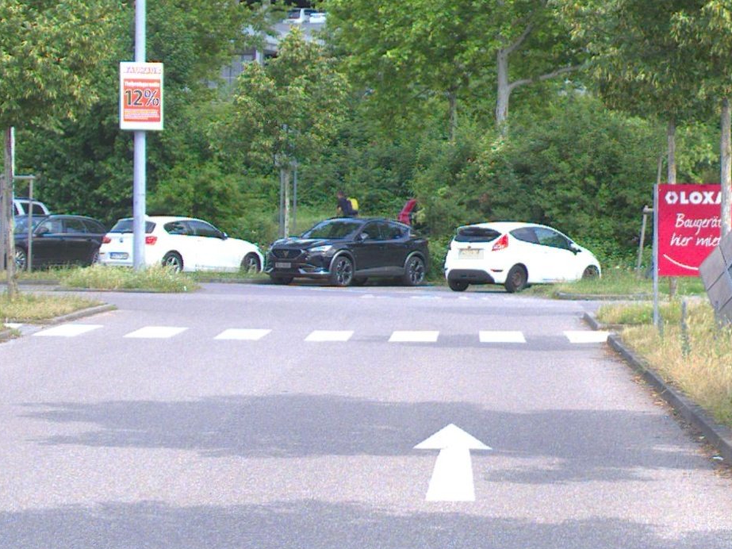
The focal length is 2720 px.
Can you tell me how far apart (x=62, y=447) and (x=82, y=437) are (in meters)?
0.64

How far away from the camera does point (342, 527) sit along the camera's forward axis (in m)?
12.7

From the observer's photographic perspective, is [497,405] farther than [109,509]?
Yes

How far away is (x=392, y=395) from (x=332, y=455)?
5114 millimetres

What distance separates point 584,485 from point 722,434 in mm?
3259

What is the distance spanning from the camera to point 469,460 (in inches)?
629

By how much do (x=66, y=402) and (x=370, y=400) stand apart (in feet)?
7.60

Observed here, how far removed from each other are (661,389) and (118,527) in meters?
10.1

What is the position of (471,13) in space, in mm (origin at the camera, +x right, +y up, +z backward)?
(2838, 6958, -73055)

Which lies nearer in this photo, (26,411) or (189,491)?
(189,491)

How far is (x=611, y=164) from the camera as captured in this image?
65.1 metres

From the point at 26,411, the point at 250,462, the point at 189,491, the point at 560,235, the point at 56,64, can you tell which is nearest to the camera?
the point at 189,491

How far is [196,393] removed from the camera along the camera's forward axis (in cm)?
2143

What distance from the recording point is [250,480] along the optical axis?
1484cm

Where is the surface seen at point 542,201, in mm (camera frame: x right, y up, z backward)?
(4269, 1768, -65841)

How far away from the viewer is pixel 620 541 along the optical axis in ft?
40.2

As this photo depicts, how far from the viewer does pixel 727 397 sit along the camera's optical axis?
62.7 feet

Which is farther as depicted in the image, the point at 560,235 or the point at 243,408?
the point at 560,235

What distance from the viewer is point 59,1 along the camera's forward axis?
36.1 meters

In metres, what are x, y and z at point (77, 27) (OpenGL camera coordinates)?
(-3.72, 3.17, -35.18)

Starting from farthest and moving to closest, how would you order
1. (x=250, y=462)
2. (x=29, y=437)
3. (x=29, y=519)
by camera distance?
(x=29, y=437) → (x=250, y=462) → (x=29, y=519)

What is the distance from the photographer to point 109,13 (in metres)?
35.5

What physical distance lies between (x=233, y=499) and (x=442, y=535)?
167 cm
